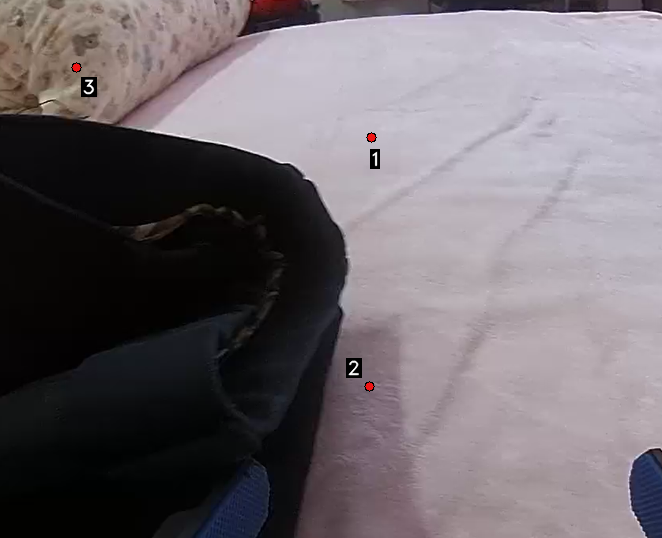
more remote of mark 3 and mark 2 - mark 3
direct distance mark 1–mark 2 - 30.2cm
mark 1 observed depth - 45.7cm
